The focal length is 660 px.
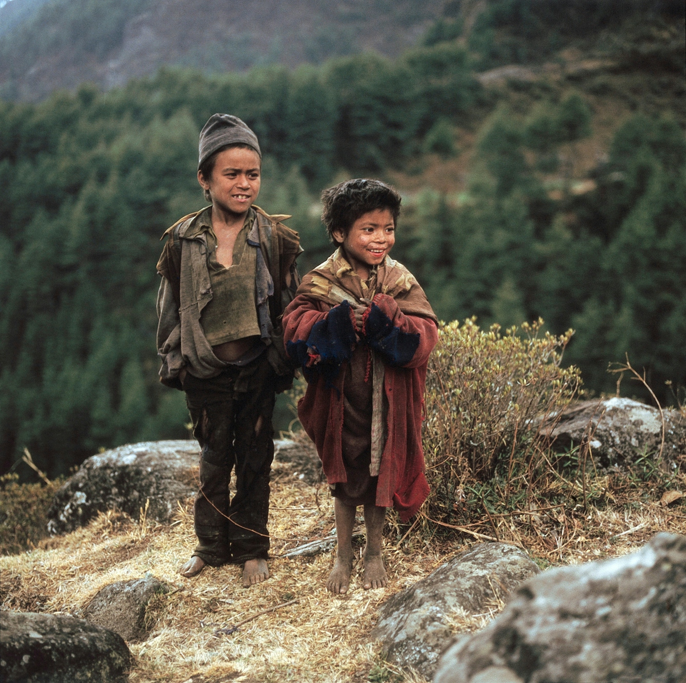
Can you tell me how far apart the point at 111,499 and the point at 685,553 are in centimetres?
391

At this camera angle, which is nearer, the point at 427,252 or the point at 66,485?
the point at 66,485

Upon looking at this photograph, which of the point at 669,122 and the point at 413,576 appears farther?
the point at 669,122

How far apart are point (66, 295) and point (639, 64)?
2228 inches

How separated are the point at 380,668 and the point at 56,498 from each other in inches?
140

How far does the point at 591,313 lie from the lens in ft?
121

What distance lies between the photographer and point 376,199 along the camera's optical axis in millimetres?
2590

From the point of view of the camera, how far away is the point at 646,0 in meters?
58.4

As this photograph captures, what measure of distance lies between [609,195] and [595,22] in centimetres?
3338

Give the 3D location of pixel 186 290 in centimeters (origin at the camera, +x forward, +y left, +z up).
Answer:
(297, 71, 23)

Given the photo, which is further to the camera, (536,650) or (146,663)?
(146,663)

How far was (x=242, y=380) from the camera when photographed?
303 centimetres

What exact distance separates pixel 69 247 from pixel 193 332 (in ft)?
168

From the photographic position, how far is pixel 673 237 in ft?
125

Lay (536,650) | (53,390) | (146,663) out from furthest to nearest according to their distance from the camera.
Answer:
(53,390) > (146,663) > (536,650)

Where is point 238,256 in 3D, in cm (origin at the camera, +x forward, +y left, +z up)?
(298, 47, 38)

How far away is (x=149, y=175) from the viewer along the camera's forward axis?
59.8 metres

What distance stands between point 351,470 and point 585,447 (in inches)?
63.5

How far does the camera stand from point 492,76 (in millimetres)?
78000

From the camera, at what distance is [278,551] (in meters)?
3.48

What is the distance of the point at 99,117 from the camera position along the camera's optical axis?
7806 centimetres

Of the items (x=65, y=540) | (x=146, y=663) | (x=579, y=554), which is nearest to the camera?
(x=146, y=663)

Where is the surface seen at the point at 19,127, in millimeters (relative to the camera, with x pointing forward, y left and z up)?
(65625, 32287, 21371)
